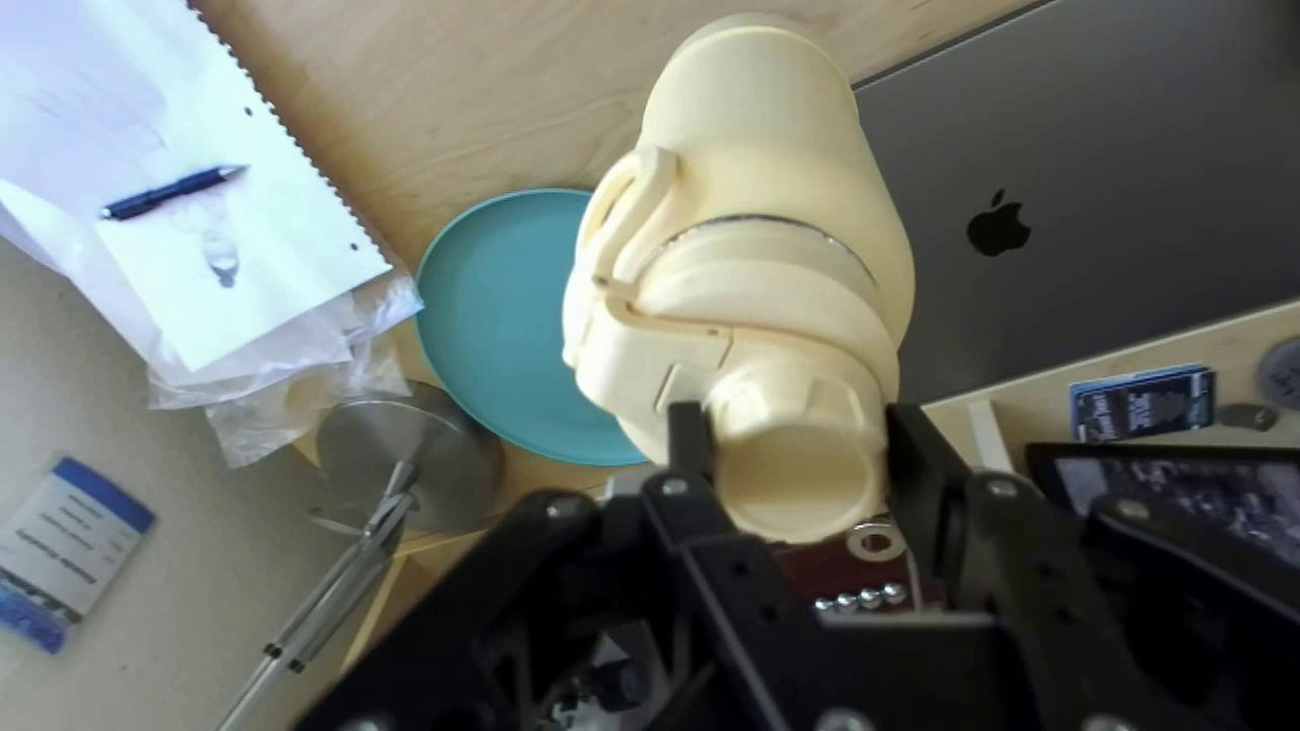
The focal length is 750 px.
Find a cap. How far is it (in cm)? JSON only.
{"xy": [797, 438], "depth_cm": 15.5}
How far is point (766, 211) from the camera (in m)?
0.19
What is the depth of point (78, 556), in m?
0.66
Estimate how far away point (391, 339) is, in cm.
61.4
